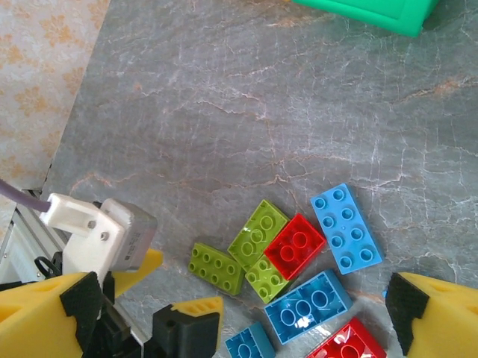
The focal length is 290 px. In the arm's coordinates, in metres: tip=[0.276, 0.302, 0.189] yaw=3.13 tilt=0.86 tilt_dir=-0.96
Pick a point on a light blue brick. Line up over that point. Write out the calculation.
Light blue brick: at (355, 250)
Going straight down, the gripper lands at: (357, 258)
Error right in the image ≈ -0.001 m
Error up in the image ≈ 0.006 m
Image right, in the arm's axes = (cos(yaw), sin(yaw)) = (cos(3.13), sin(3.13)) = (-1.000, 0.012)
Image up, in the arm's axes = (-sin(yaw), cos(yaw)) = (-0.012, -1.000)
Move = error right × image right + error up × image up = -0.001 × (-1.000, 0.012) + 0.006 × (-0.012, -1.000) = (0.001, -0.006) m
Goal = tip + move = (0.276, 0.302) + (0.001, -0.006) = (0.277, 0.296) m
Distance to move = √(0.001² + (-0.006)²) = 0.006 m
Lined up to begin with (within 0.02 m)? 0.006 < 0.02, so yes
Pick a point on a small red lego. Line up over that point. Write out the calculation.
Small red lego: at (299, 242)
Going straight down, the gripper lands at: (357, 258)
Error right in the image ≈ -0.045 m
Error up in the image ≈ 0.011 m
Image right, in the arm's axes = (cos(yaw), sin(yaw)) = (cos(3.13), sin(3.13)) = (-1.000, 0.012)
Image up, in the arm's axes = (-sin(yaw), cos(yaw)) = (-0.012, -1.000)
Move = error right × image right + error up × image up = -0.045 × (-1.000, 0.012) + 0.011 × (-0.012, -1.000) = (0.045, -0.012) m
Goal = tip + move = (0.276, 0.302) + (0.045, -0.012) = (0.321, 0.290) m
Distance to move = √(0.045² + (-0.012)²) = 0.047 m
Lined up to begin with (within 0.02 m)? 0.047 ≥ 0.02, so no
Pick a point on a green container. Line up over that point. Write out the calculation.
Green container: at (402, 16)
Going straight down, the gripper lands at: (357, 258)
Error right in the image ≈ 0.049 m
Error up in the image ≈ 0.168 m
Image right, in the arm's axes = (cos(yaw), sin(yaw)) = (cos(3.13), sin(3.13)) = (-1.000, 0.012)
Image up, in the arm's axes = (-sin(yaw), cos(yaw)) = (-0.012, -1.000)
Move = error right × image right + error up × image up = 0.049 × (-1.000, 0.012) + 0.168 × (-0.012, -1.000) = (-0.051, -0.167) m
Goal = tip + move = (0.276, 0.302) + (-0.051, -0.167) = (0.225, 0.135) m
Distance to move = √((-0.051)² + (-0.167)²) = 0.175 m
Lined up to begin with (within 0.02 m)? 0.175 ≥ 0.02, so no
